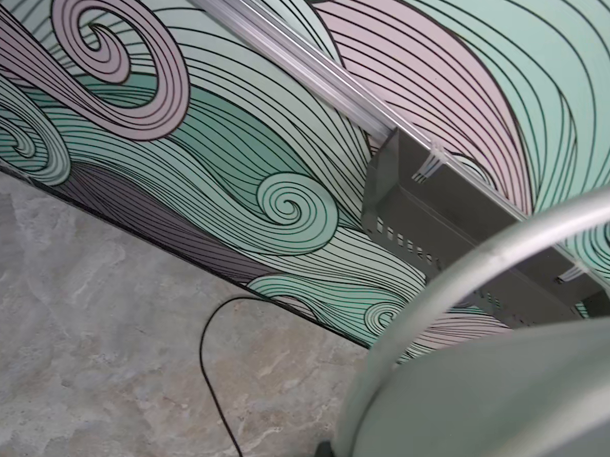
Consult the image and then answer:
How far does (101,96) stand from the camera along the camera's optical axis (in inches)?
19.96

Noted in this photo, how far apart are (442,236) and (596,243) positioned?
329 mm

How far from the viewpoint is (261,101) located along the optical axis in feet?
1.529

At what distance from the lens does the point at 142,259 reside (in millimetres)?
594

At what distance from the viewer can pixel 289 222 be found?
578 millimetres

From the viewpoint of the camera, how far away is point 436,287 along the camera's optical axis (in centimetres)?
6.7

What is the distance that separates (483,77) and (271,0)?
244 mm

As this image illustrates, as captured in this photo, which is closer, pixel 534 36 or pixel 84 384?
pixel 534 36

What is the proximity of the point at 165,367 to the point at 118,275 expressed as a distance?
15.4cm

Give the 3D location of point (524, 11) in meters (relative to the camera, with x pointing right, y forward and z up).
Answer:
(0.221, 0.344, 0.202)

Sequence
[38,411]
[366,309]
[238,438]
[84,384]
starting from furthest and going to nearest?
[366,309] > [238,438] > [84,384] > [38,411]

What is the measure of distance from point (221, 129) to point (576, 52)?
1.402 feet

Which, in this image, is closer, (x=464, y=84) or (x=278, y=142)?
(x=464, y=84)

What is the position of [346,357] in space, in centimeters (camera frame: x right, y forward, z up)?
(8.5, 66.4, -24.2)

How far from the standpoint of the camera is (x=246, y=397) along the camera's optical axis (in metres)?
0.531

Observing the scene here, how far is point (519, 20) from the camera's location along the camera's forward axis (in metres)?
0.350

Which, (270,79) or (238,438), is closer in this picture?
(270,79)

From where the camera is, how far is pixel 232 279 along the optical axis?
2.218 feet

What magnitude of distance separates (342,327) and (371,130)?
1.386 ft

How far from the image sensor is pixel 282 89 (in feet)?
1.477

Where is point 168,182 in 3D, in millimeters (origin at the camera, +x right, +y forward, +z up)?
(-207, 571, 63)

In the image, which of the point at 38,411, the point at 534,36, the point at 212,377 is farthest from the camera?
the point at 212,377

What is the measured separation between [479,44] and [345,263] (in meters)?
0.359
